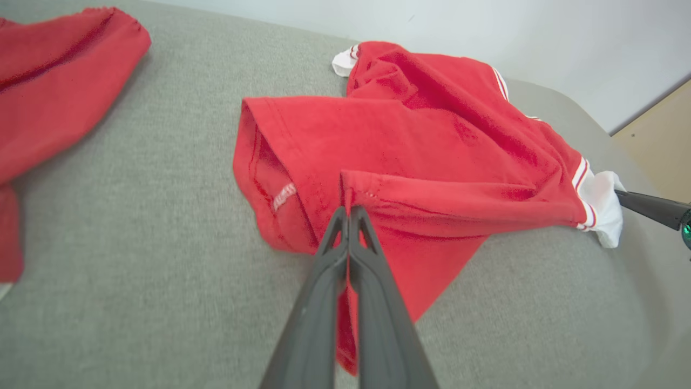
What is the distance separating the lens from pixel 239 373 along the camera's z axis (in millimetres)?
121

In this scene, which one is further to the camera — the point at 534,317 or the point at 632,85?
the point at 632,85

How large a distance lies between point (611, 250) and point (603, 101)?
977mm

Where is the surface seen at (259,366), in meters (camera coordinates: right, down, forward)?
(-0.040, 0.087, 0.125)

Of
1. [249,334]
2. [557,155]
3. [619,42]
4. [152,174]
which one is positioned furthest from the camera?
[619,42]

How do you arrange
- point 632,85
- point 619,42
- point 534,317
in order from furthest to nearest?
point 632,85
point 619,42
point 534,317

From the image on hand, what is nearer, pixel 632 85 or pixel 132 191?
pixel 132 191

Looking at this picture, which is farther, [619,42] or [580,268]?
[619,42]

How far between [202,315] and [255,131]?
0.112 m

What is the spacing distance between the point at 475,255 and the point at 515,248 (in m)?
0.047

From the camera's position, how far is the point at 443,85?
0.836 ft

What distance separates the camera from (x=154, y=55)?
203 millimetres

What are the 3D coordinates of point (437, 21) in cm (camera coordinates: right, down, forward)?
(19.7, -34.4, 54.1)

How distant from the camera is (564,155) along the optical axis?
0.298 metres

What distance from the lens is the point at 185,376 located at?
114mm

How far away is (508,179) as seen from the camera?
9.48 inches

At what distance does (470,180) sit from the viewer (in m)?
0.226

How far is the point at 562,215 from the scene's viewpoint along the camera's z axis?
23.1 cm

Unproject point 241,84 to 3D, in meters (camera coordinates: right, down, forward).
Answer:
(-0.083, -0.083, 0.212)

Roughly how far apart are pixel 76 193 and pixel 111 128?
0.150 feet

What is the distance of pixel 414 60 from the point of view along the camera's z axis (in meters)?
0.254

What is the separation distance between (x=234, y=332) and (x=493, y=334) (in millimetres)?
167

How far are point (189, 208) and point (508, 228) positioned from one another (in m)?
0.235
